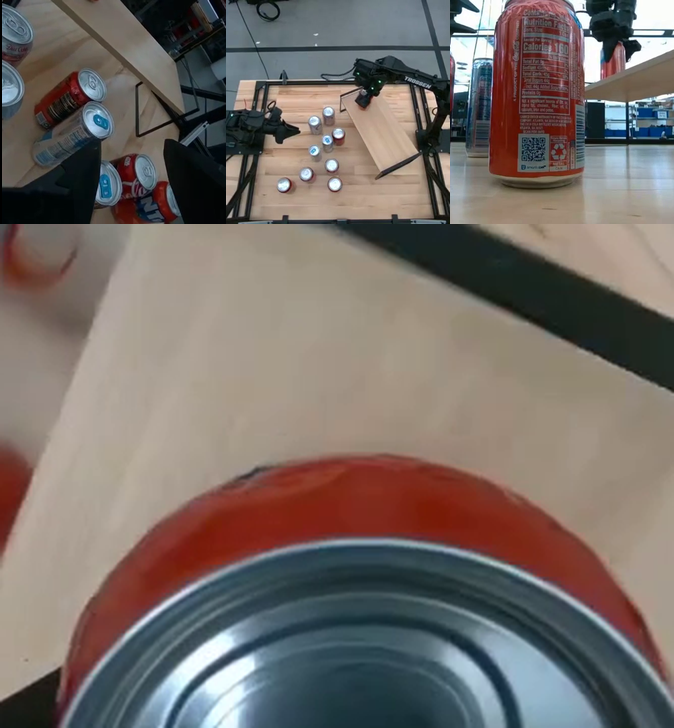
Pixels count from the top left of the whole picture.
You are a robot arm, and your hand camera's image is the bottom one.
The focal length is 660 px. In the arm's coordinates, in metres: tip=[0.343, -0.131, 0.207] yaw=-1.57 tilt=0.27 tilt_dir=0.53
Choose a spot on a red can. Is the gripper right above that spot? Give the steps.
Red can: pixel (386, 680)
Where the gripper would land: (343, 655)
Offset right in the picture: about 0.006 m
Offset up in the picture: about 0.010 m (measured in the arm's xy plane; from this camera angle, the point appears below the landing spot)
Picture right, in the arm's axes = (cos(yaw), sin(yaw)) = (cos(-1.57), sin(-1.57)) = (0.001, -1.000)
Picture up, in the arm's axes = (-sin(yaw), cos(yaw)) = (1.000, 0.001)
Move = offset right * picture right + offset up * picture up = 0.006 * (0.001, -1.000) + 0.010 * (1.000, 0.001) = (0.010, -0.006) m
Target = tip + move = (0.343, -0.131) + (0.010, -0.006) = (0.353, -0.137) m
Length of the move = sqrt(0.010^2 + (-0.006)^2) = 0.012 m
Lined up (within 0.02 m)? 0.012 < 0.02, so yes
